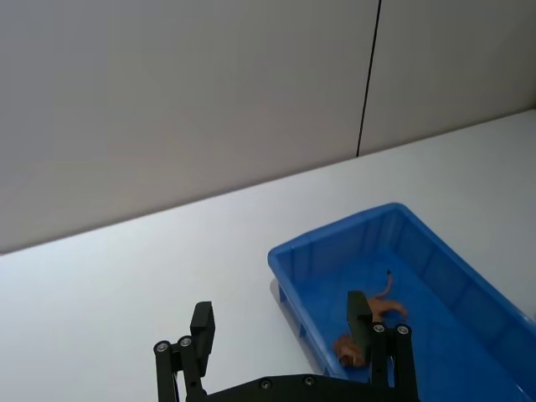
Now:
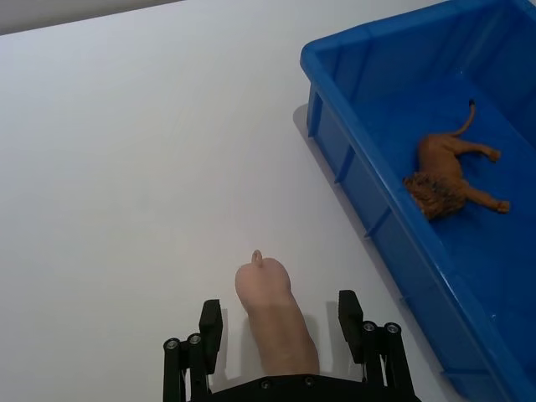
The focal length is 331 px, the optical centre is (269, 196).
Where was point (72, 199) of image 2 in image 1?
[114, 360]
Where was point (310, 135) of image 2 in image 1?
[281, 301]
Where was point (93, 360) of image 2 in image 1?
out of view
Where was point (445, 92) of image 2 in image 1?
[375, 261]
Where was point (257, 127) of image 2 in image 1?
[244, 296]
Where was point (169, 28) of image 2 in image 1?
[184, 224]
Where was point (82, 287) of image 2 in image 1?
out of view
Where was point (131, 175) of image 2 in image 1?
[156, 338]
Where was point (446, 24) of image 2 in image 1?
[360, 226]
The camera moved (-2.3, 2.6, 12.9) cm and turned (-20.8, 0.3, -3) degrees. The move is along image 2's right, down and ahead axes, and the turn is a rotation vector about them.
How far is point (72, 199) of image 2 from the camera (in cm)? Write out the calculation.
Match in image 1: (114, 360)
Lens distortion: small
Without the rotation = (114, 360) rotated by (20.8, -0.3, 3) degrees = (122, 221)
Disparity in x = 122 - 72 = 50 px
Pixels from centre = 122 - 269 = -147 px
Depth = (focal length · move right - pixels from centre · move ahead) / disparity = (331 · (-2.3) - (-147) · 12.9) / 50 = (-761.3 - (-1896.3)) / 50 = 1135 / 50 = 22.7 cm
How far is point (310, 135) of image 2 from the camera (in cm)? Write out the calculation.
Match in image 1: (281, 301)
Lens distortion: small
Without the rotation = (281, 301) rotated by (20.8, -0.3, 3) degrees = (277, 178)
Disparity in y = 178 - 135 = 43 px
Pixels from centre = 178 - 196 = -18 px
Depth = (focal length · move down - pixels from centre · move ahead) / disparity = (331 · 2.6 - (-18) · 12.9) / 43 = (860.6 - (-232.2)) / 43 = 1092.8 / 43 = 25.4 cm
